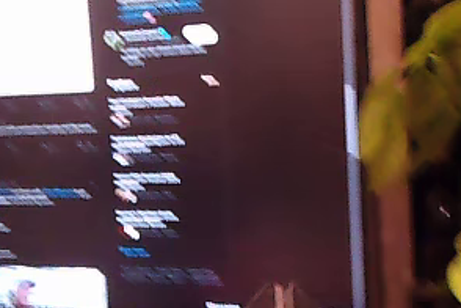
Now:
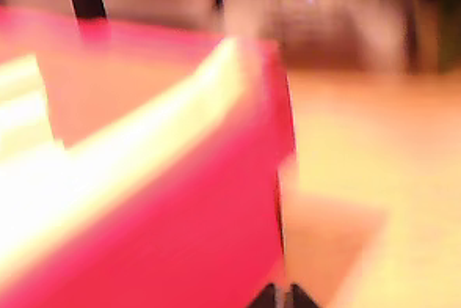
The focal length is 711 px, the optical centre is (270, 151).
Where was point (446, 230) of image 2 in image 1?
out of view
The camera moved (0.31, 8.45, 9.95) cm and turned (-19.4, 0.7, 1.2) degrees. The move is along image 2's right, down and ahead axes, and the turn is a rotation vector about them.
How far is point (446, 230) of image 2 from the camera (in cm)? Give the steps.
In image 1: out of view, so can't triangulate
Estimated depth ~ 35.8 cm
